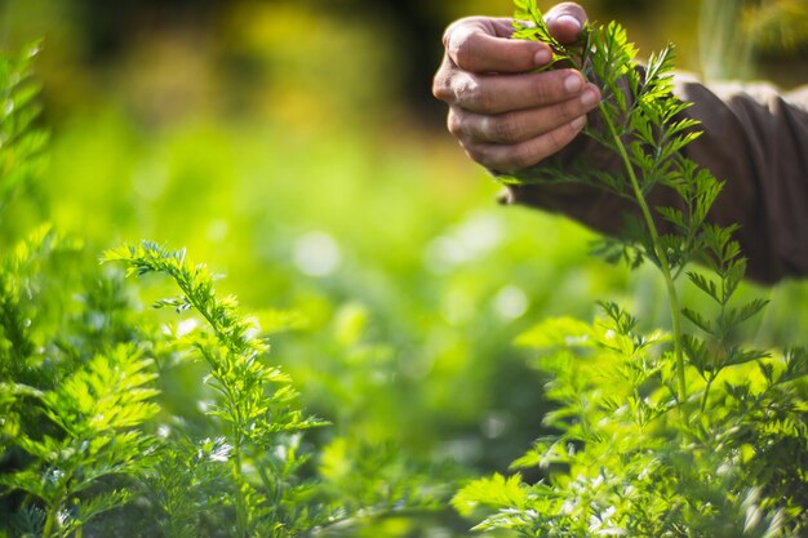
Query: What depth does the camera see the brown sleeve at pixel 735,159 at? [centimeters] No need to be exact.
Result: 72 centimeters
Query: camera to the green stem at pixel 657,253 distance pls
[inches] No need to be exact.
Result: 24 inches
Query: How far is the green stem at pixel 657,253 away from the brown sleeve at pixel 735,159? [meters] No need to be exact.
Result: 0.15 meters
